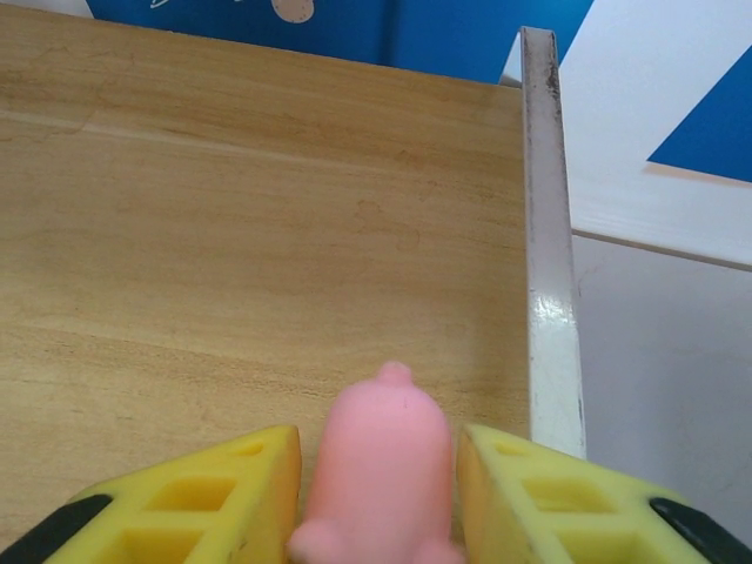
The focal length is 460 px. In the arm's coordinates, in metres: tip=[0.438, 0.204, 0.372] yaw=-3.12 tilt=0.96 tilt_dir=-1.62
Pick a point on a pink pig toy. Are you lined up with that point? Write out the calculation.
Pink pig toy: at (387, 464)
Where the gripper would land if lowered straight down: (380, 447)
Offset right in the picture ≈ 0.001 m
Offset up in the picture ≈ -0.004 m
Picture right, in the arm's axes = (cos(yaw), sin(yaw)) = (cos(-3.12), sin(-3.12)) = (-1.000, -0.022)
Picture up, in the arm's axes = (-sin(yaw), cos(yaw)) = (0.022, -1.000)
Move = offset right × picture right + offset up × picture up = 0.001 × (-1.000, -0.022) + (-0.004) × (0.022, -1.000) = (-0.001, 0.004) m
Goal = tip + move = (0.438, 0.204) + (-0.001, 0.004) = (0.437, 0.208) m
Distance to move = √((-0.001)² + 0.004²) = 0.004 m
Lined up (within 0.02 m)? 0.004 < 0.02, so yes
